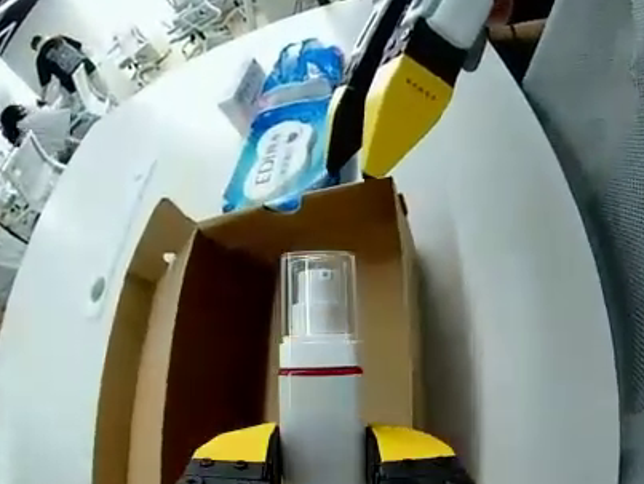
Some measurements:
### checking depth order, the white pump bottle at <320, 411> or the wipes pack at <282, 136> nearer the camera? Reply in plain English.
Between the white pump bottle at <320, 411> and the wipes pack at <282, 136>, the one that comes first in depth is the white pump bottle.

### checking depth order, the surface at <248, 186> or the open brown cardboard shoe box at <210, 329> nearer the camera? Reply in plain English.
Between the surface at <248, 186> and the open brown cardboard shoe box at <210, 329>, the one that comes first in depth is the open brown cardboard shoe box at <210, 329>.

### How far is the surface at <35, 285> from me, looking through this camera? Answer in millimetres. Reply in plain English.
Relative to the camera, the surface at <35, 285> sits at a depth of 561 millimetres.

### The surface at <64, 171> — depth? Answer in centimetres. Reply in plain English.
From the viewpoint of this photo, the surface at <64, 171> is 84.8 centimetres away.

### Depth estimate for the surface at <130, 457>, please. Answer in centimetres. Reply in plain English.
Seen from the camera, the surface at <130, 457> lies at a depth of 24.7 centimetres.

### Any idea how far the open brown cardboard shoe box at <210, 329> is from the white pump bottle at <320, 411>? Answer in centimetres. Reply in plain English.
The open brown cardboard shoe box at <210, 329> and the white pump bottle at <320, 411> are 16.4 centimetres apart.

